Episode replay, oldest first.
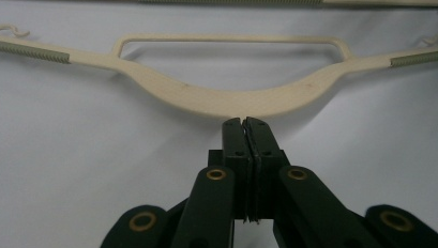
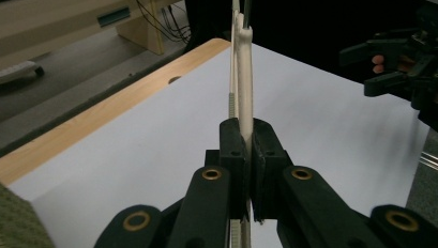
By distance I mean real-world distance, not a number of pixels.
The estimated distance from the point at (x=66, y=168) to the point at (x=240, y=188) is 41.8 centimeters.
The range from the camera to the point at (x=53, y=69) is 167.3 centimeters.
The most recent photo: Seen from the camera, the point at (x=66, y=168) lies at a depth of 39.4 centimeters.
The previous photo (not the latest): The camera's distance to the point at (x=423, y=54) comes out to 16.2 centimeters.
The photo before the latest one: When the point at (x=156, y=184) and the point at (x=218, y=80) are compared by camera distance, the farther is the point at (x=218, y=80).
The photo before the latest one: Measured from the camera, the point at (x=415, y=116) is 14.8 centimeters away.
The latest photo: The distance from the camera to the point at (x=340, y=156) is 40.4 centimeters.
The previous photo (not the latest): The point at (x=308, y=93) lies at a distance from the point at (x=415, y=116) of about 8.4 centimeters.
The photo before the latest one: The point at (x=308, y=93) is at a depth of 12.3 centimeters.
